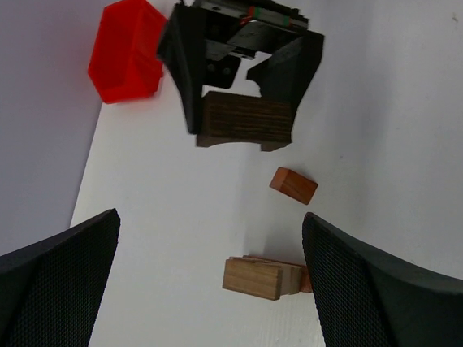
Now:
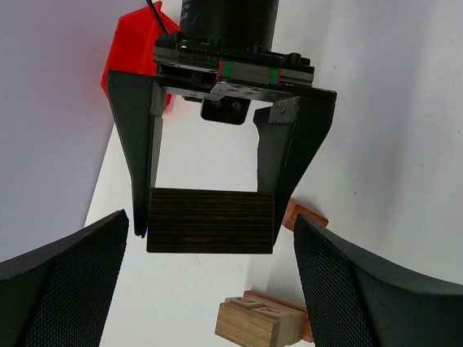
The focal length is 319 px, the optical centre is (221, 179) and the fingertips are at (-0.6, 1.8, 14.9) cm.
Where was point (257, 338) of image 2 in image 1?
[264, 285]
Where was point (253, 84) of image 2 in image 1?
[273, 24]
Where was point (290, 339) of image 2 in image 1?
[291, 288]
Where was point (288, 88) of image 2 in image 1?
[295, 29]
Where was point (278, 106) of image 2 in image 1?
[278, 53]
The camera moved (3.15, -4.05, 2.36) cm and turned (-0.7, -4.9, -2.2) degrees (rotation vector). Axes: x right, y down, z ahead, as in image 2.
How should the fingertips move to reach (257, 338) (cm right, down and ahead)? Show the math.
In image 1: (264, 285)
Lens distortion: small
With the camera's turn undone = (264, 285) rotated by (0.7, 4.9, 2.2) degrees = (288, 284)
Shift in y = 284 - 338 = -54 px
Pixels from centre = 284 - 179 = 105 px
Depth = (focal length * move down - pixels from centre * move ahead) / shift = (319 * (-4.05) - 105 * 2.36) / (-54) = (-1291.95 - 247.8) / (-54) = -1539.75 / (-54) = 28.5 cm
Right of the camera = (x - centre x) * depth / focal length = (257 - 221) * 28.5 / 319 = 3.2 cm
Down from the camera = (y - centre y) * depth / focal length = (338 - 179) * 28.5 / 319 = 14.2 cm
Offset = (right, down, depth) - fingertips = (3.2, 14.2, 28.5) - (-0.6, 1.8, 14.9) = (3.8, 12.4, 13.6) cm
Would closing now pinch that exact spot? no
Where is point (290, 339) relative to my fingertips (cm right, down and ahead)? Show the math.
In image 1: (291, 288)
Lens distortion: small
With the camera's turn undone = (291, 288) rotated by (0.7, 4.9, 2.2) degrees = (316, 289)
Shift in y = 289 - 339 = -50 px
Pixels from centre = 289 - 179 = 110 px
Depth = (focal length * move down - pixels from centre * move ahead) / shift = (319 * (-4.05) - 110 * 2.36) / (-50) = (-1291.95 - 259.6) / (-50) = -1551.55 / (-50) = 31.0 cm
Right of the camera = (x - centre x) * depth / focal length = (290 - 221) * 31.0 / 319 = 6.7 cm
Down from the camera = (y - centre y) * depth / focal length = (339 - 179) * 31.0 / 319 = 15.5 cm
Offset = (right, down, depth) - fingertips = (6.7, 15.5, 31.0) - (-0.6, 1.8, 14.9) = (7.3, 13.7, 16.1) cm
Would closing now pinch that exact spot? no
